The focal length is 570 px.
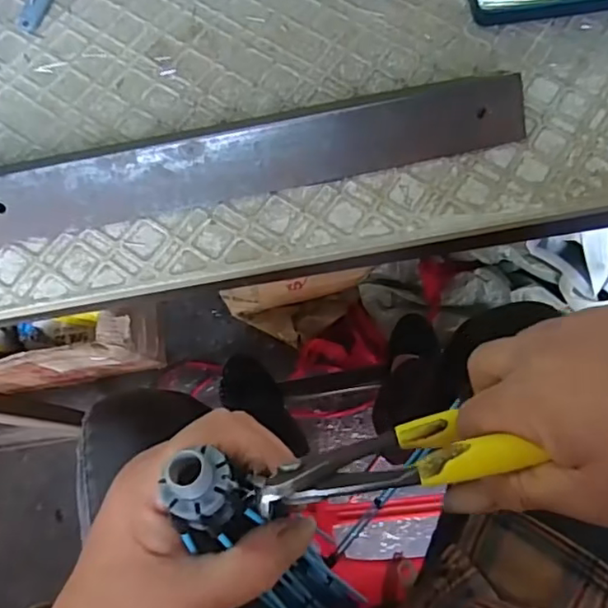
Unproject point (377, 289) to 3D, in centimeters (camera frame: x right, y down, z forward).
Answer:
(13.2, -2.6, 99.0)

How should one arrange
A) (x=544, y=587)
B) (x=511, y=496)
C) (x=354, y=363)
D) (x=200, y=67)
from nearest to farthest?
(x=511, y=496) < (x=200, y=67) < (x=544, y=587) < (x=354, y=363)

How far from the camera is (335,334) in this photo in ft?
3.54

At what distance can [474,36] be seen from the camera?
327 mm

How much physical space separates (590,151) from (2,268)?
0.33 meters

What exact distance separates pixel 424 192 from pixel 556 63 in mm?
115

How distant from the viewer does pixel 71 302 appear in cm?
30.7

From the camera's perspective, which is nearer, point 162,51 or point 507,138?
point 507,138

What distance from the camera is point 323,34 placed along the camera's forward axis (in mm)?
338

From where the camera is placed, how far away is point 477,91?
0.29 meters

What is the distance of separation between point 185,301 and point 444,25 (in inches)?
33.06

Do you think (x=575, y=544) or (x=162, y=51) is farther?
(x=575, y=544)

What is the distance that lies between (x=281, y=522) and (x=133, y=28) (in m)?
0.30

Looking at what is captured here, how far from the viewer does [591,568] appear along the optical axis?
38.6cm

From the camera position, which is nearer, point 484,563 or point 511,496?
point 511,496

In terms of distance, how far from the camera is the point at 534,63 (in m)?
0.32

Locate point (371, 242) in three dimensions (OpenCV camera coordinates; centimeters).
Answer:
(3.6, -3.3, 29.9)

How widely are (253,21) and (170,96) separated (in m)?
0.07

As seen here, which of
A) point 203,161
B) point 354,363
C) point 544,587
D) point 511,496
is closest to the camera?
point 511,496

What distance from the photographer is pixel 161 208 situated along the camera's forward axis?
310 mm

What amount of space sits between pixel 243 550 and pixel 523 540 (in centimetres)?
27.4

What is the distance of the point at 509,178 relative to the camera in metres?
0.30

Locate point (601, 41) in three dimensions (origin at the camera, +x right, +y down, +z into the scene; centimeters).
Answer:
(17.8, -15.7, 31.8)
